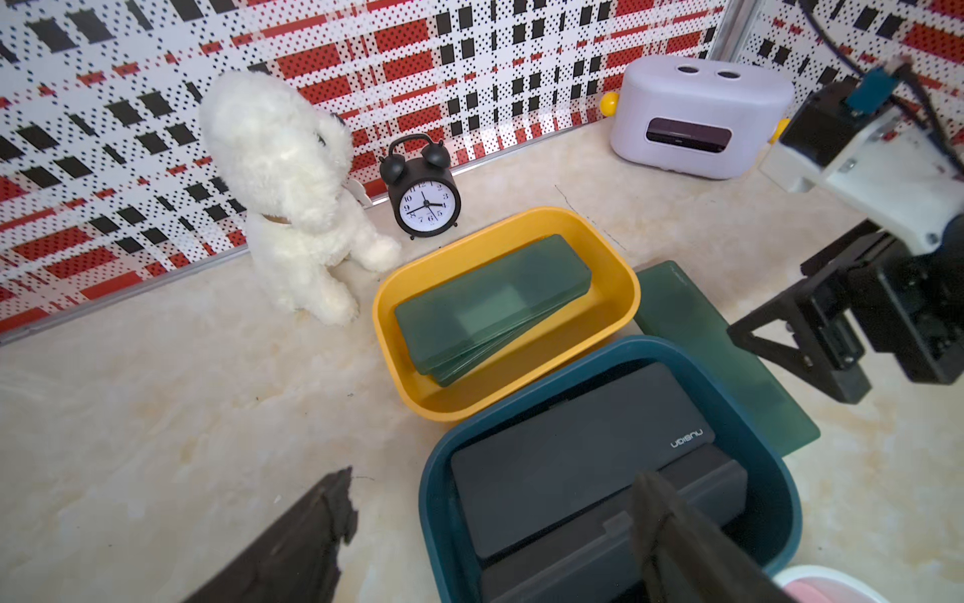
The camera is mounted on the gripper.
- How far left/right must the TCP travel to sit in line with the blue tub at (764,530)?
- right by 7.9 inches
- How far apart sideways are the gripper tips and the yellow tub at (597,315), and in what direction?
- right by 4.8 inches
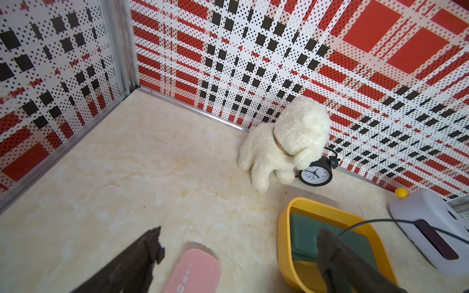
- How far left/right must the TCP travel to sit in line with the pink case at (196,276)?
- left by 2.7 inches
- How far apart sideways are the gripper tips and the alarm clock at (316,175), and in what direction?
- right by 8.9 inches
